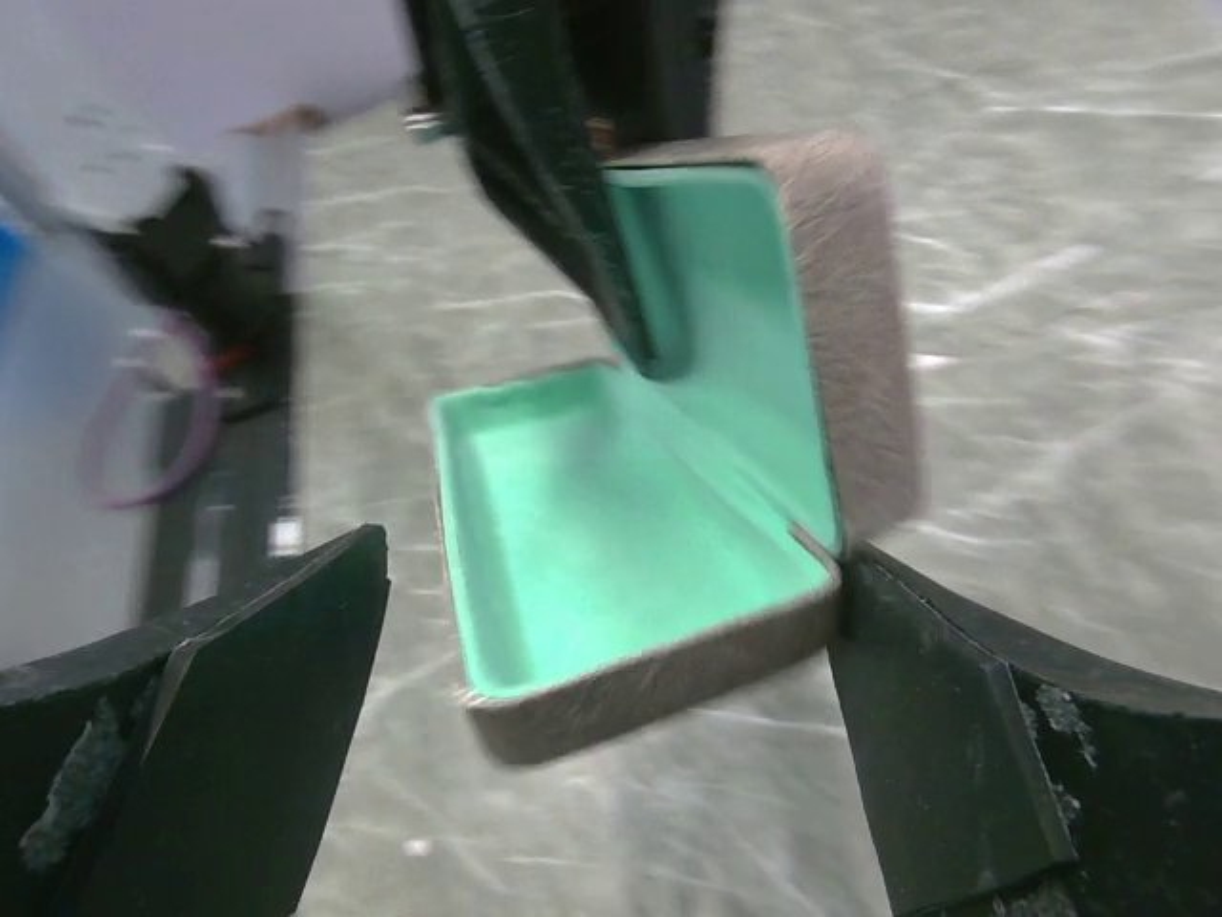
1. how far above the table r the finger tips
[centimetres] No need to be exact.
about 25 cm
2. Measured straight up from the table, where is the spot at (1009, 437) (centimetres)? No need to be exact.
about 0 cm
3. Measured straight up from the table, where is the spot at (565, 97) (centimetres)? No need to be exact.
about 29 cm
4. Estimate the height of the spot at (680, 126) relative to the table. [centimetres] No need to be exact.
about 27 cm
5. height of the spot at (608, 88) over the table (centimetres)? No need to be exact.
about 28 cm
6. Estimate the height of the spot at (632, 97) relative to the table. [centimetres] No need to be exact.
about 28 cm
